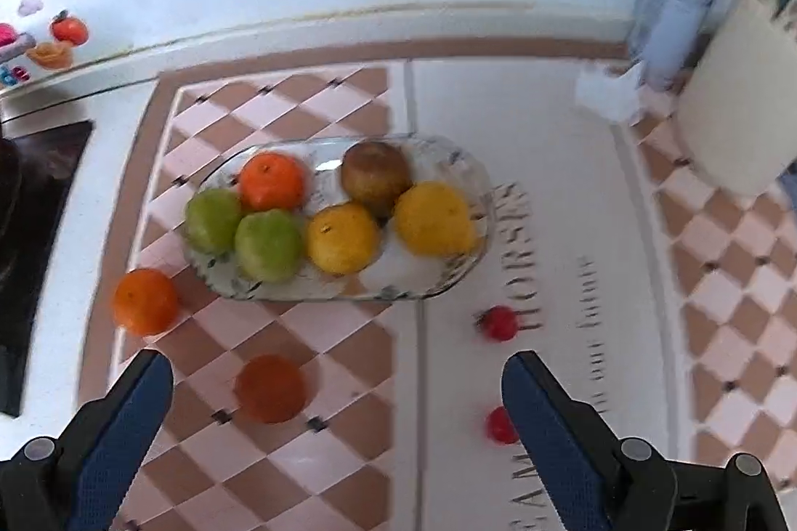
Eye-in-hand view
[request] Measure the width of the yellow lemon at [344, 232] from the image. (in cm) Digits only.
[reply] 5.7
[request] distance from the yellow lemon at [344, 232] to the fruit plate at [397, 274] in cm? Digits only.
[reply] 6.5
[request] Where along the depth axis is the fruit plate at [397, 274], counting from the camera in cm? Digits only.
[reply] 37.1
